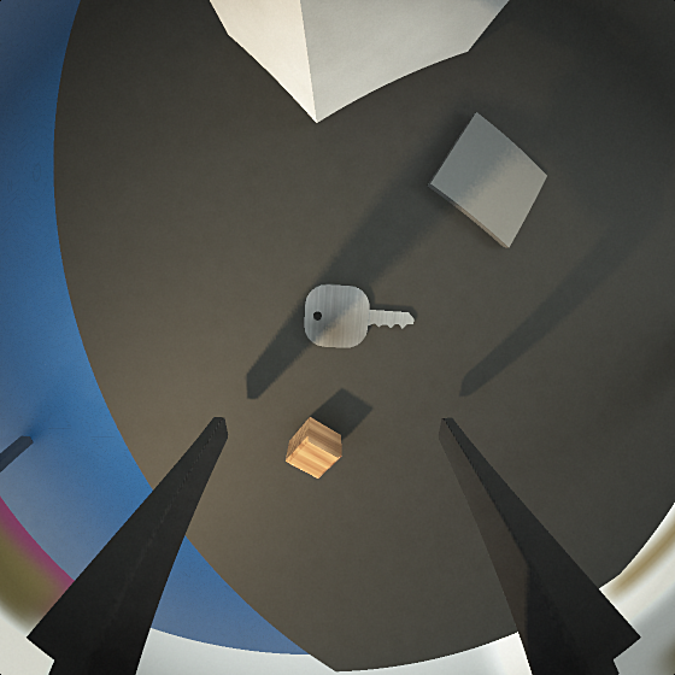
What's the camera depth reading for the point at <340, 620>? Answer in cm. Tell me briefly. The camera is 23.8 cm from the point at <340, 620>.
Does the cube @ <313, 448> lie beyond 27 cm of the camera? no
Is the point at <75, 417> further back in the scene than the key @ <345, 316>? yes
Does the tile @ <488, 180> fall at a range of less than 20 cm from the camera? yes
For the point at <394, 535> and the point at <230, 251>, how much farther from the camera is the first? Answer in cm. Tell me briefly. The gap is 5.8 cm.
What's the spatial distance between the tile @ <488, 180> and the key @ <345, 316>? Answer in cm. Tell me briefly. Straight line: 9.2 cm.
